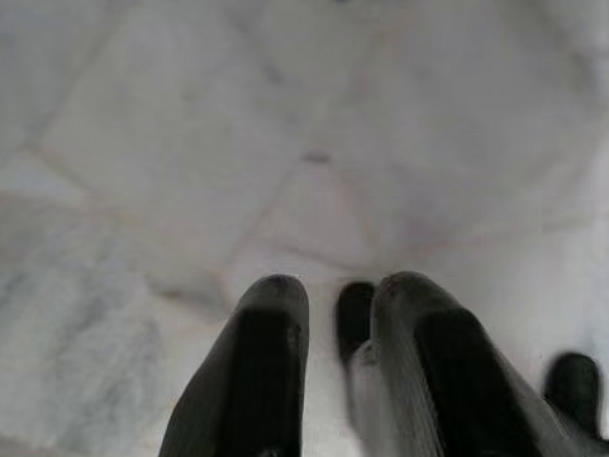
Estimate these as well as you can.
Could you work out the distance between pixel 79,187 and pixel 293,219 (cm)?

~30.3 centimeters.

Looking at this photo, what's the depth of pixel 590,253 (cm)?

~65.4 centimeters.

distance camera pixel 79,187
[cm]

~71.4 centimeters.

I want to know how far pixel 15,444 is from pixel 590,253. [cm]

~79.3 centimeters.

